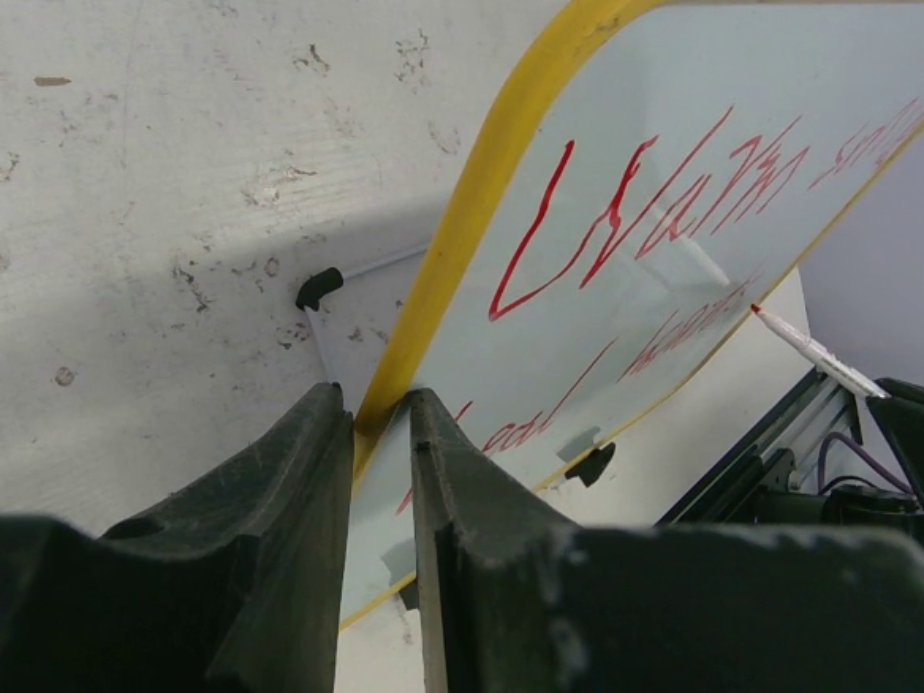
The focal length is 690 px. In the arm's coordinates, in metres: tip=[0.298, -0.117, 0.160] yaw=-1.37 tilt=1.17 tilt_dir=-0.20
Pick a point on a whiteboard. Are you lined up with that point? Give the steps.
Whiteboard: pixel (703, 114)
Where the gripper would land if lowered vertically: (124, 400)
Error right in the picture ≈ 0.037 m
Error up in the picture ≈ 0.058 m
Picture right, in the arm's axes = (cos(yaw), sin(yaw)) = (cos(-1.37), sin(-1.37)) = (0.199, -0.980)
Picture up, in the arm's axes = (-sin(yaw), cos(yaw)) = (0.980, 0.199)
Move = error right × picture right + error up × picture up = 0.037 × (0.199, -0.980) + 0.058 × (0.980, 0.199) = (0.064, -0.025) m
New position = tip + move = (0.298, -0.117) + (0.064, -0.025) = (0.362, -0.142) m
Distance to move = √(0.064² + (-0.025)²) = 0.069 m
Lined up (within 0.02 m)? 0.069 ≥ 0.02, so no
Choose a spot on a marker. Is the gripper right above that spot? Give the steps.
Marker: pixel (858, 383)
Where the gripper would land if lowered vertically: (124, 400)
Error right in the picture ≈ 0.324 m
Error up in the picture ≈ 0.013 m
Picture right, in the arm's axes = (cos(yaw), sin(yaw)) = (cos(-1.37), sin(-1.37)) = (0.199, -0.980)
Picture up, in the arm's axes = (-sin(yaw), cos(yaw)) = (0.980, 0.199)
Move = error right × picture right + error up × picture up = 0.324 × (0.199, -0.980) + 0.013 × (0.980, 0.199) = (0.077, -0.315) m
New position = tip + move = (0.298, -0.117) + (0.077, -0.315) = (0.375, -0.432) m
Distance to move = √(0.077² + (-0.315)²) = 0.324 m
Lined up (within 0.02 m)? 0.324 ≥ 0.02, so no
